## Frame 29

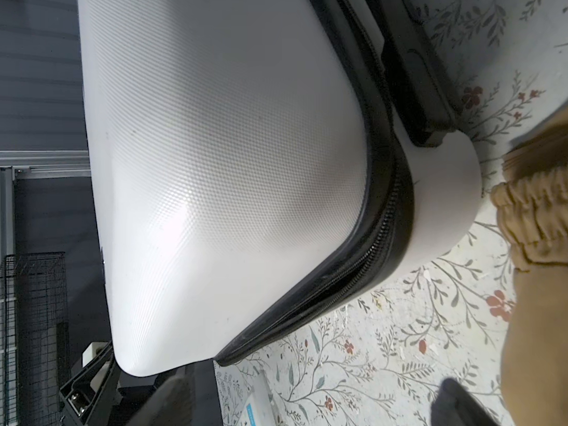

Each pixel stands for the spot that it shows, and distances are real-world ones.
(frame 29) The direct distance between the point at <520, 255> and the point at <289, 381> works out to 16 inches.
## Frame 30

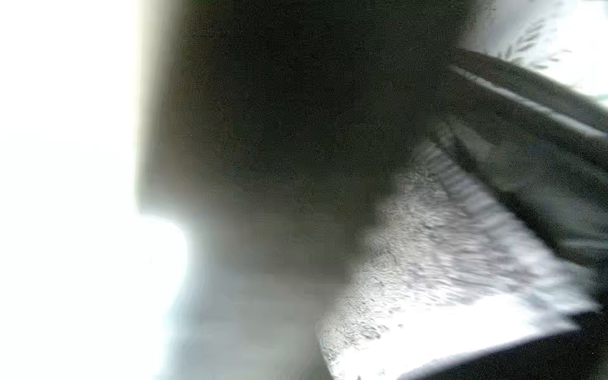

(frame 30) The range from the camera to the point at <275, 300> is 5 inches.
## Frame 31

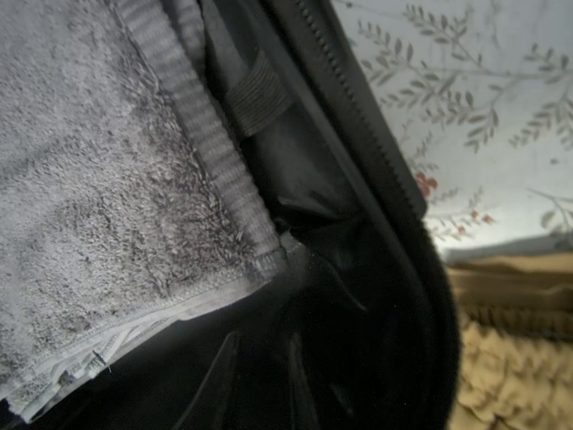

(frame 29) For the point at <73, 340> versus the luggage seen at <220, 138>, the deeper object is the point at <73, 340>.
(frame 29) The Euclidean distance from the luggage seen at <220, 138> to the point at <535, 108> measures 7 inches.
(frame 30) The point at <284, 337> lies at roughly 3 inches from the camera.
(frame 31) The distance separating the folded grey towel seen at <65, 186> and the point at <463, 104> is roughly 9 inches.
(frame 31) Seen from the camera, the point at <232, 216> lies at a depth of 4 inches.
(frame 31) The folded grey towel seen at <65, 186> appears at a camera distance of 4 inches.
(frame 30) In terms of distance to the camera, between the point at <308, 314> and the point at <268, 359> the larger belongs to the point at <308, 314>.
